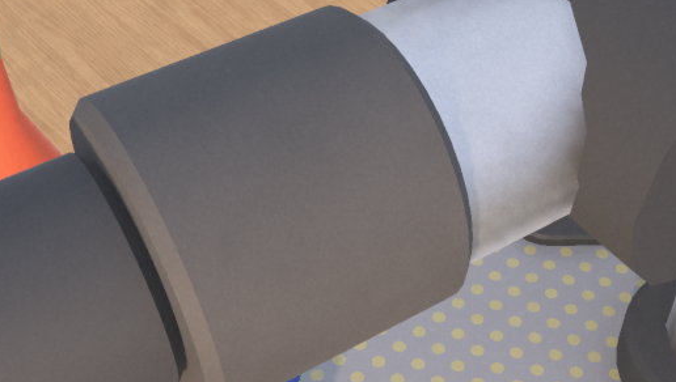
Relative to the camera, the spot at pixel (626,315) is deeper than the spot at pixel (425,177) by 16 inches.
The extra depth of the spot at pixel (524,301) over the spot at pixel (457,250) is 17 inches.
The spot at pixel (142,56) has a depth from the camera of 84 inches.
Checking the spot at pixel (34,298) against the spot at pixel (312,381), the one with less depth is the spot at pixel (34,298).
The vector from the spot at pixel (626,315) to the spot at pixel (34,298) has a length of 19 inches.
